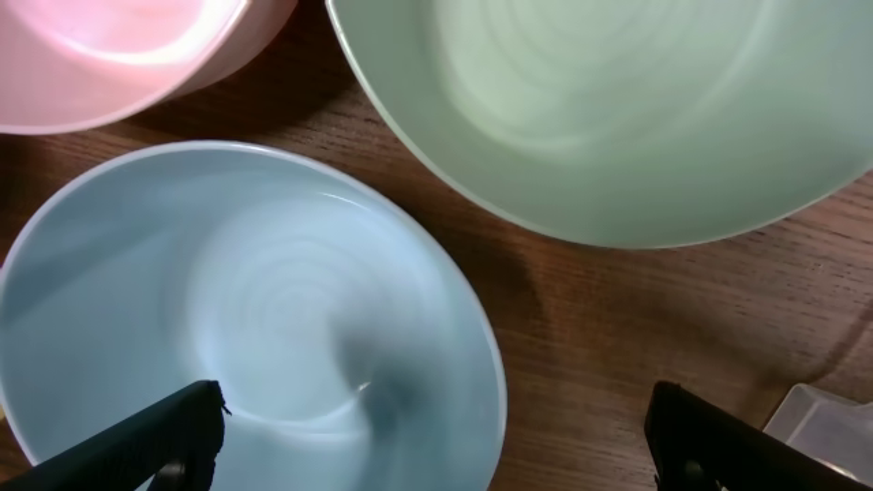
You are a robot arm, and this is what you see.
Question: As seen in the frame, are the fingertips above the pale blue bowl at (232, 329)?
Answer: no

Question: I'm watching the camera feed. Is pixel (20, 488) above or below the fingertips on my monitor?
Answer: below

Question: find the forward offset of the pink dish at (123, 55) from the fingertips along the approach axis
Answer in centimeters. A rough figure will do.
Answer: 7

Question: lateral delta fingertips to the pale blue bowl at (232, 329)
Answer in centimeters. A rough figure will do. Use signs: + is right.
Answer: -7

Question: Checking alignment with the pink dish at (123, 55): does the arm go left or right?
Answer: left

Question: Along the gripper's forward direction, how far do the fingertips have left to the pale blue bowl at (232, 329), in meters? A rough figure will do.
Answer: 0.05

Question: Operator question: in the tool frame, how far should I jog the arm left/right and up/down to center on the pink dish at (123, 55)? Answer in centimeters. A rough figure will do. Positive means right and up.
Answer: (-9, 7)

